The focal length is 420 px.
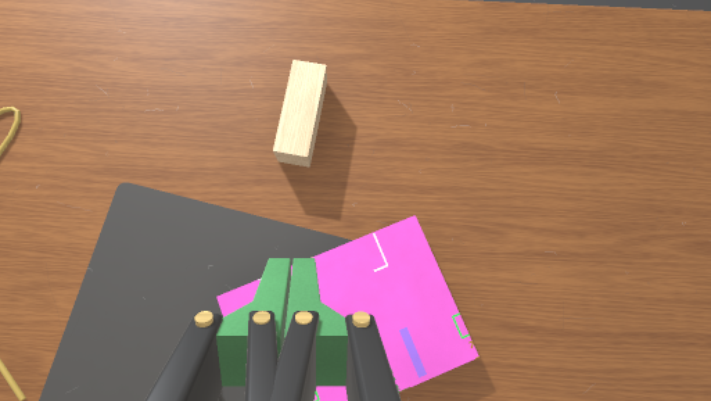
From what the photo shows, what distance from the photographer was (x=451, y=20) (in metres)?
0.463

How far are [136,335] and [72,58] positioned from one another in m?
0.304

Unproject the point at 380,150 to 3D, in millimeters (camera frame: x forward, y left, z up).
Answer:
(433, -25, 52)

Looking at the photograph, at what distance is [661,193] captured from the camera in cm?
44.0

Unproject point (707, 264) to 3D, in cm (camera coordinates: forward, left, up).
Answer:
(42.9, -34.0, -6.1)

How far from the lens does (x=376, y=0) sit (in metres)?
0.463

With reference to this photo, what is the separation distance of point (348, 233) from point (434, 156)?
0.120 m

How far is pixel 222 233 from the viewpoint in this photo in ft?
1.342

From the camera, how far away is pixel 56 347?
1.255 ft

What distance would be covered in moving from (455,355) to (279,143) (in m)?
0.250

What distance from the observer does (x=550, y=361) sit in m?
0.405

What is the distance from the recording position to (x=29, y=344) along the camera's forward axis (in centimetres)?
38.2

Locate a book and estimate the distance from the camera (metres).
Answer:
[398, 303], 0.387 metres

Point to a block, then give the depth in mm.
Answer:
[301,113], 395 mm

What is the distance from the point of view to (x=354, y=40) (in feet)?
1.486

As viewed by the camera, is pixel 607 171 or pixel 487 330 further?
pixel 607 171

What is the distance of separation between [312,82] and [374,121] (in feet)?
0.259
